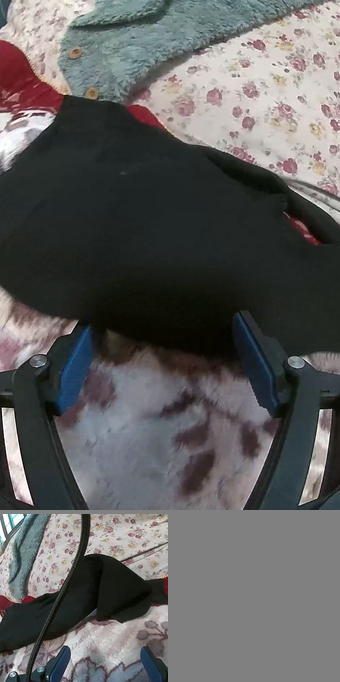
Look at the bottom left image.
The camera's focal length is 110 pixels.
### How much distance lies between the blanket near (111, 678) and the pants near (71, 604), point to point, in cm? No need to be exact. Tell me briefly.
From the blanket near (111, 678) to the pants near (71, 604) it is 14 cm.

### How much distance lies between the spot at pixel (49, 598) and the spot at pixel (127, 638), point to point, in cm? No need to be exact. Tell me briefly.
From the spot at pixel (49, 598) to the spot at pixel (127, 638) it is 29 cm.

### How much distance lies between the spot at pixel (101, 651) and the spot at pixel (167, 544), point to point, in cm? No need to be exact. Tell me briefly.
From the spot at pixel (101, 651) to the spot at pixel (167, 544) it is 38 cm.

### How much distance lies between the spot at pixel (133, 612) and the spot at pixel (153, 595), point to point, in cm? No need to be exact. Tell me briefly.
From the spot at pixel (133, 612) to the spot at pixel (153, 595) it is 11 cm.

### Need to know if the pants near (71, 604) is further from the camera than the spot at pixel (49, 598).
No.

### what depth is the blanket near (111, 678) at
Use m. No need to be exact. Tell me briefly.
The range from the camera to the blanket near (111, 678) is 0.10 m.

